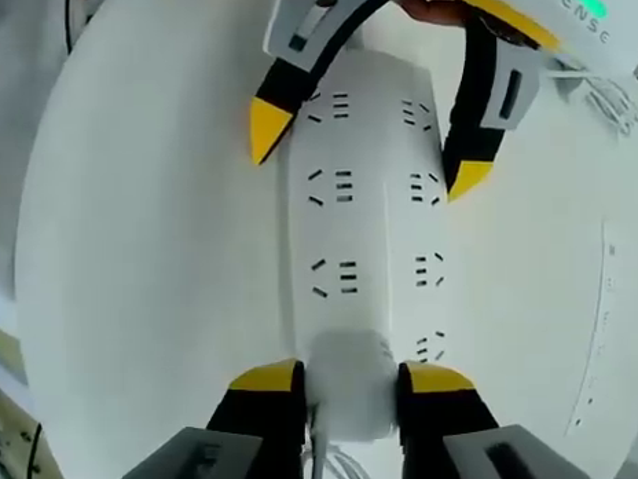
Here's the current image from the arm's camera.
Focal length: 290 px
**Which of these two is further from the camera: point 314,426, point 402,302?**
point 402,302

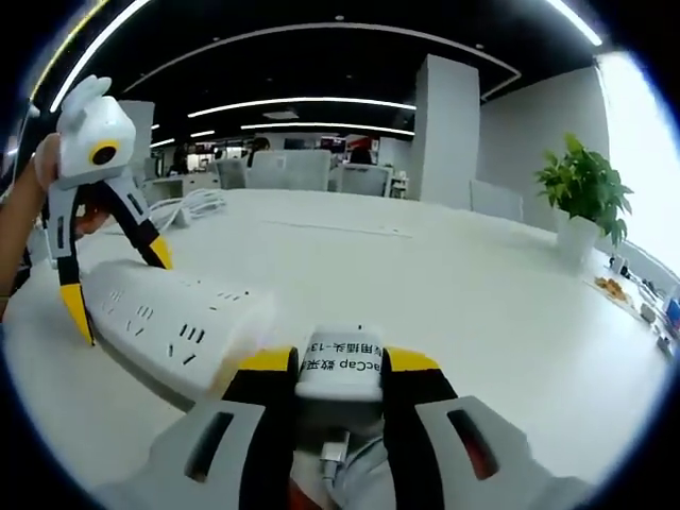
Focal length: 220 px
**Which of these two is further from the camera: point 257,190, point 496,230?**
point 257,190

